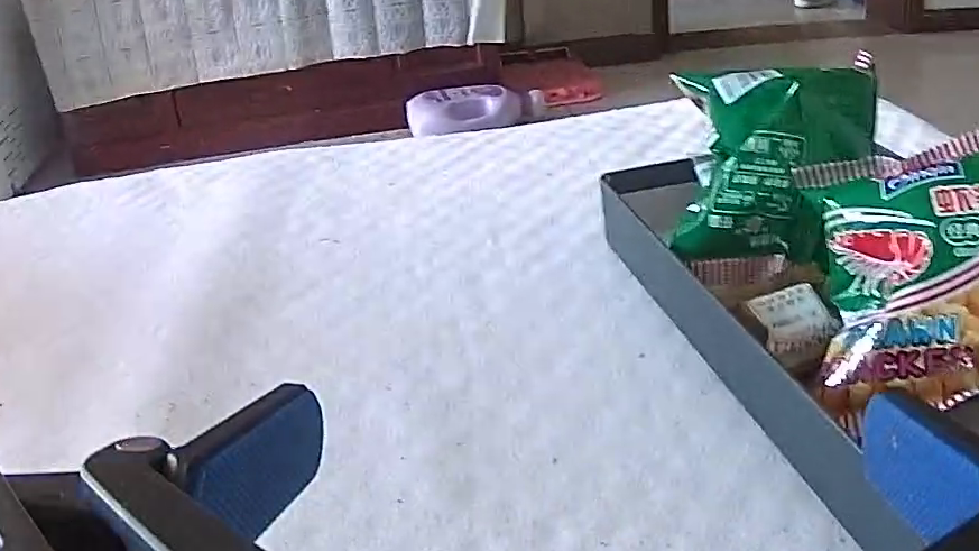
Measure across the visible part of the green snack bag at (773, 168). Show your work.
True size ≈ 10.2 cm
Opposite edges: (773, 69), (773, 274)
Size in pixels = 274 − 69 = 205 px
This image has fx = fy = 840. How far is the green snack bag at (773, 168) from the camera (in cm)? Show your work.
Depth = focal length × true size / size in pixels = 840 × 10.2 / 205 = 41.8 cm
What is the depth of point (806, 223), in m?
0.39
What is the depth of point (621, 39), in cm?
251.7
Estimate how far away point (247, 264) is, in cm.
46.2
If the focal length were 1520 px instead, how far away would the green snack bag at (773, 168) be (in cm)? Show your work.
Depth = focal length × true size / size in pixels = 1520 × 10.2 / 205 = 75.6 cm
